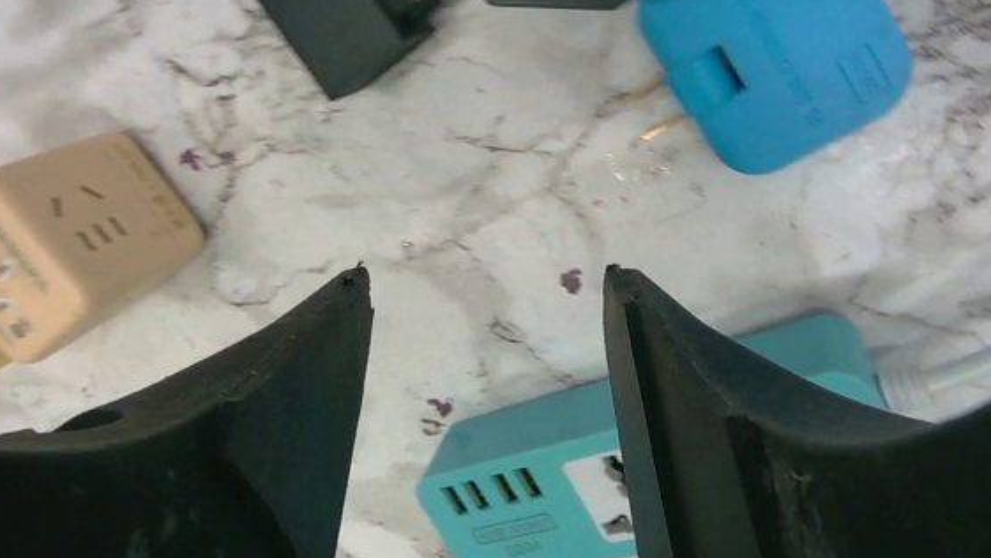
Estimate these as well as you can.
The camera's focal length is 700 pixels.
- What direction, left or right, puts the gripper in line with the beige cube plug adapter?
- left
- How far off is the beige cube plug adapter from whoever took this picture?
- 22.3 cm
